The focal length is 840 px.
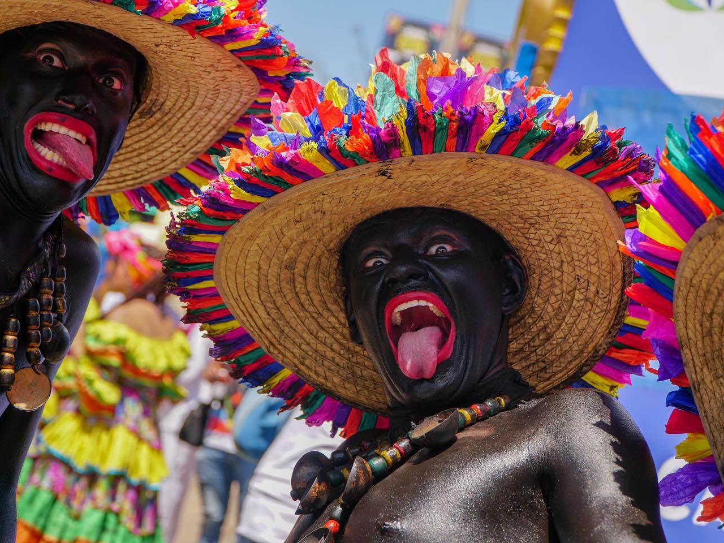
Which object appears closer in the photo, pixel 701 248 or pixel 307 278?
pixel 701 248

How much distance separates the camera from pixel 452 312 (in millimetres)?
2215

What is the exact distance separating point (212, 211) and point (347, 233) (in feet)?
1.45

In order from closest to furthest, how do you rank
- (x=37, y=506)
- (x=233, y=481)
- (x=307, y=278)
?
(x=307, y=278) → (x=37, y=506) → (x=233, y=481)

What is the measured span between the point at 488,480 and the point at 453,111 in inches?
33.0

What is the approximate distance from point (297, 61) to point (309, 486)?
1.32m

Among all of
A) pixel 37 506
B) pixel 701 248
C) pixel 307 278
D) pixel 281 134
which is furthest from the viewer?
pixel 37 506

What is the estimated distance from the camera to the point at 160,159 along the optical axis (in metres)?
2.94

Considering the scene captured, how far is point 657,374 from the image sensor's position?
1.99 metres

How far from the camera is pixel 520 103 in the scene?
200cm

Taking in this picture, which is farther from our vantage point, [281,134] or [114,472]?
[114,472]

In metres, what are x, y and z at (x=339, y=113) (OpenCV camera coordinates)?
(-0.06, -0.38, 2.05)

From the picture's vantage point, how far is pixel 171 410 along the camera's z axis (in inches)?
272

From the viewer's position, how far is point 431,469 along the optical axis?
6.52ft

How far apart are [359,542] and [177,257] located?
3.32ft

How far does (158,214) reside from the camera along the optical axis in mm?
7955

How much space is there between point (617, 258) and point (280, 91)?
119cm

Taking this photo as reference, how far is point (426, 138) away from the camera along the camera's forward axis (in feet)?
6.51

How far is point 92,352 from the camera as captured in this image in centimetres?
562

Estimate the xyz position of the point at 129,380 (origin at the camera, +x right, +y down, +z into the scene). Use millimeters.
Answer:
(-1553, 728, 5668)

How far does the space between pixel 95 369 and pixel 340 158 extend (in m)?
4.00

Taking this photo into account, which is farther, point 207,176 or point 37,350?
point 207,176

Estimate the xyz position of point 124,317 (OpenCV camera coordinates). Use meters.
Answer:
(-1.66, 0.32, 5.92)
